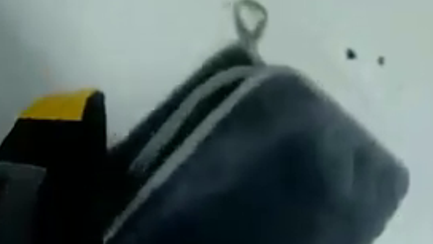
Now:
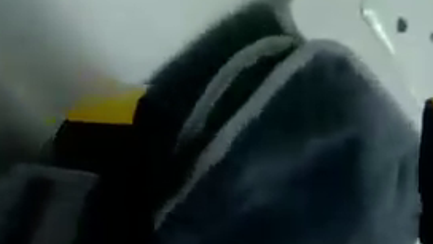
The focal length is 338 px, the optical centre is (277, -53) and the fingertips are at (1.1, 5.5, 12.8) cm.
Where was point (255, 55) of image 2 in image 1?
[216, 83]
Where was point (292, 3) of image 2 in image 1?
[258, 43]
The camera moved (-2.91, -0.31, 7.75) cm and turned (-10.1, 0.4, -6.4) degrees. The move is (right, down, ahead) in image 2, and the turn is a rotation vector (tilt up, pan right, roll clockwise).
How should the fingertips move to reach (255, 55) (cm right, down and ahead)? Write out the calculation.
Same point in image 1: (216, 83)
Lens distortion: too large to triangulate
Estimated depth ≈ 13.6 cm
Right of the camera ≈ -0.9 cm
Down from the camera ≈ 4.5 cm
Offset = (right, down, depth) − fingertips = (-0.9, 4.5, 13.6) − (1.1, 5.5, 12.8) = (-2.0, -1.0, 0.8) cm
Between the fingers? maybe
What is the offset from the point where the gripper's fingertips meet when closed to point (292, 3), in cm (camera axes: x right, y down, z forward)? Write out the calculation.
Same point in image 1: (258, 43)
Lens distortion: small
Corrected for the turn = (258, 43) rotated by (10.1, -0.4, 6.4) degrees = (249, -22)
Parallax in x = 249 − 292 = -43 px
Pixels from centre = 249 − 277 = -28 px
Depth = (focal length × move right − pixels from centre × move ahead) / parallax = (338 × (-2.91) − (-28) × 7.75) / (-43) = (-983.58 − (-217)) / (-43) = -766.58 / (-43) = 17.8 cm
Right of the camera = (x − centre x) × depth / focal length = (292 − 277) × 17.8 / 338 = 0.8 cm
Down from the camera = (y − centre y) × depth / focal length = (3 − (-53)) × 17.8 / 338 = 2.9 cm
Offset = (right, down, depth) − fingertips = (0.8, 2.9, 17.8) − (1.1, 5.5, 12.8) = (-0.3, -2.6, 5.0) cm
Between the fingers? no
